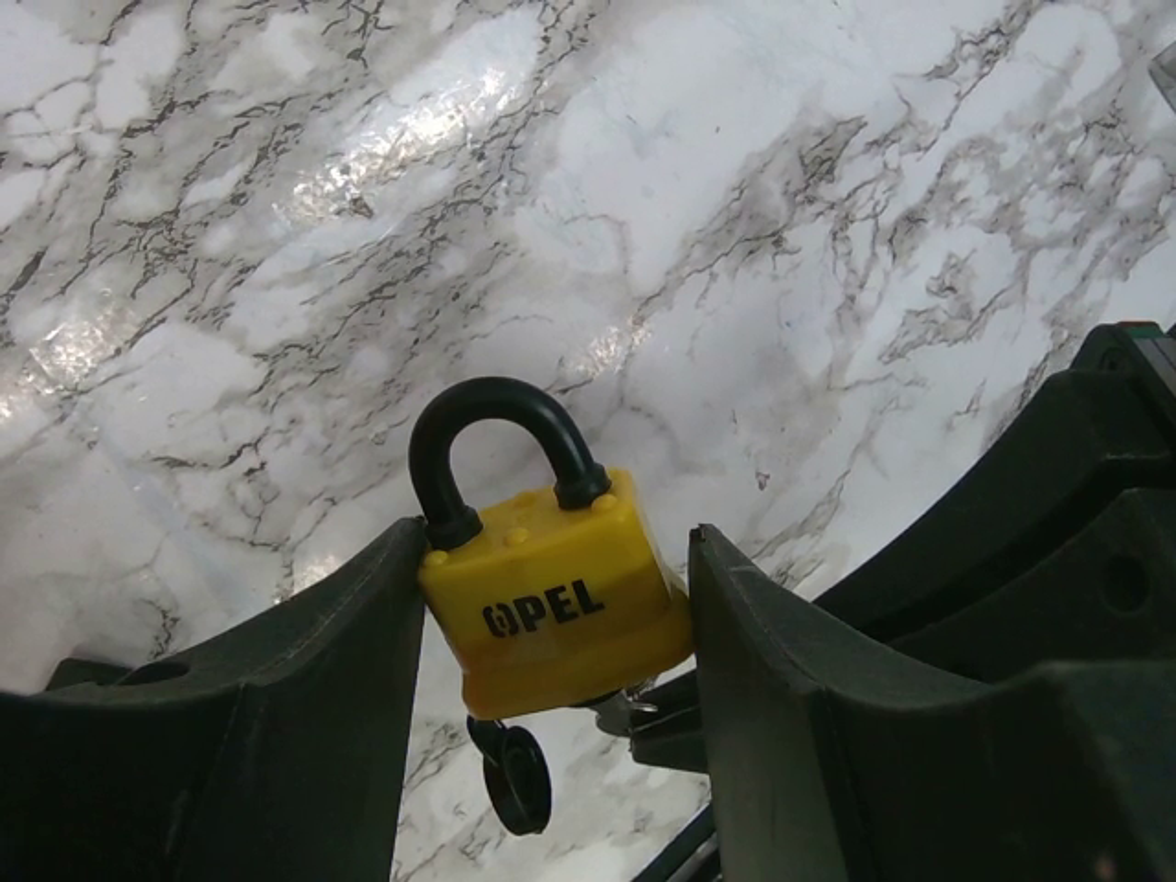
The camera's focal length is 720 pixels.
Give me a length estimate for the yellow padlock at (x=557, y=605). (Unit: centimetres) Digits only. 6.4
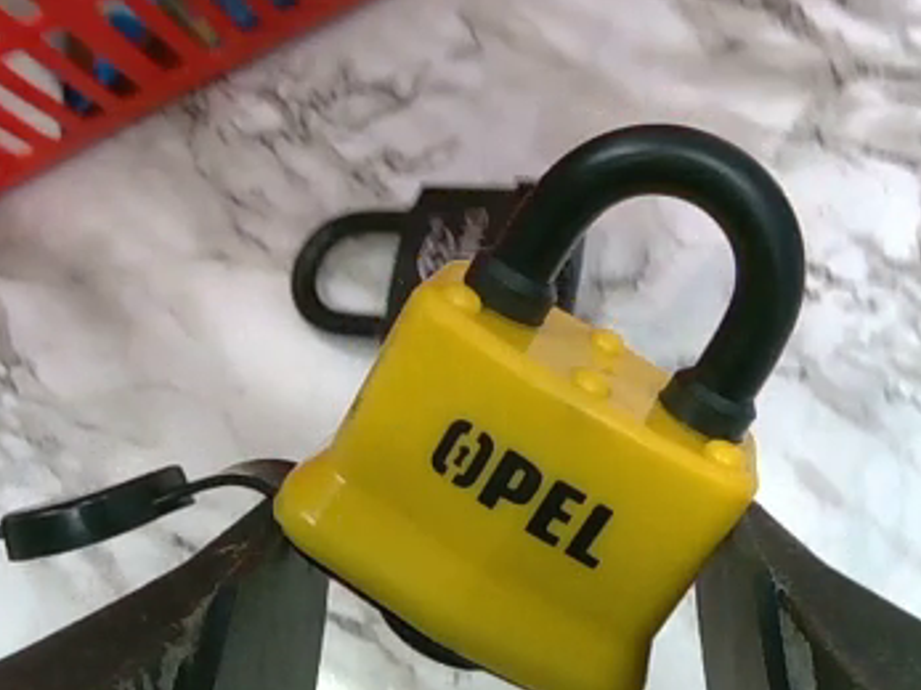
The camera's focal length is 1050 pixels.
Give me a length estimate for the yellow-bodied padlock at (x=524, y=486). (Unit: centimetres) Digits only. 6.3
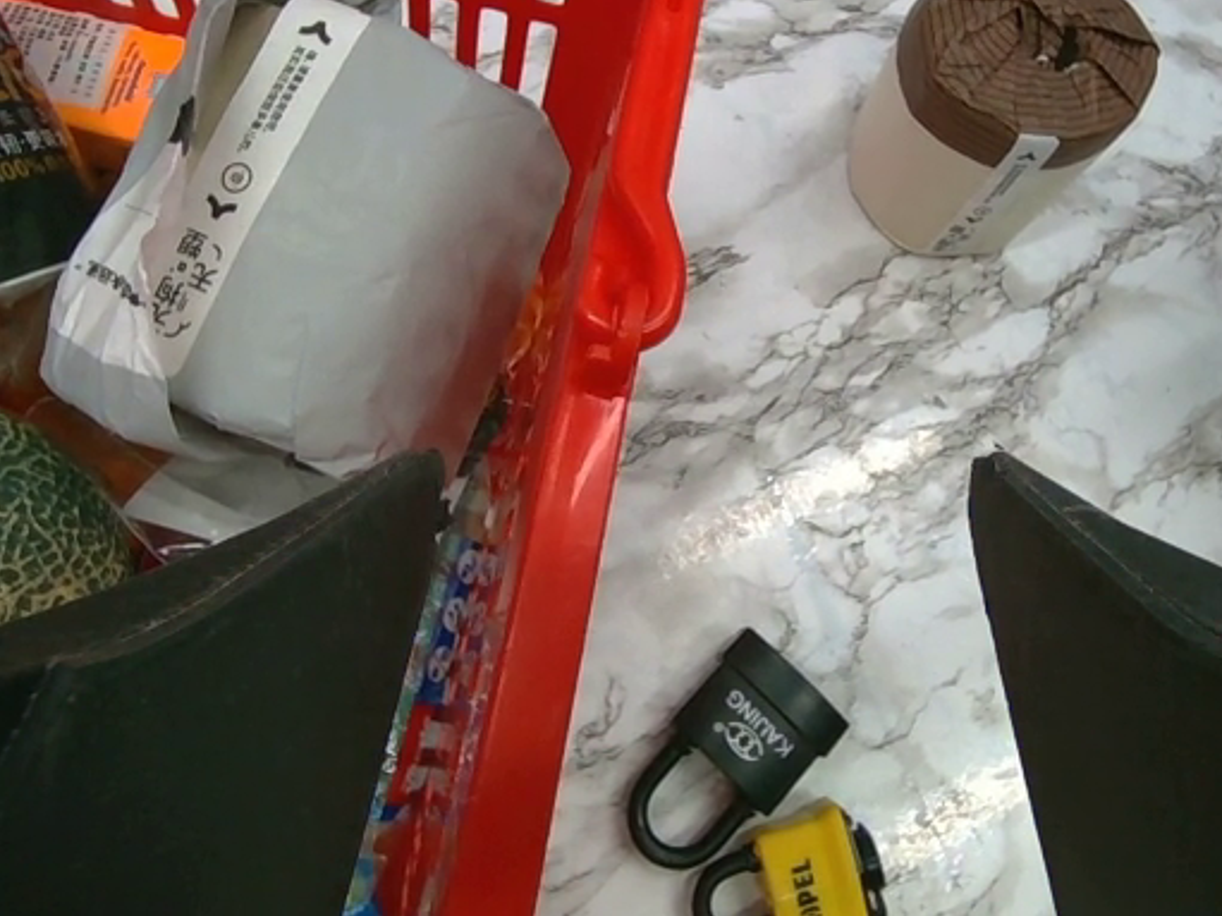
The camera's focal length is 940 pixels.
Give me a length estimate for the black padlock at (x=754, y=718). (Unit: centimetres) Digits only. 8.6
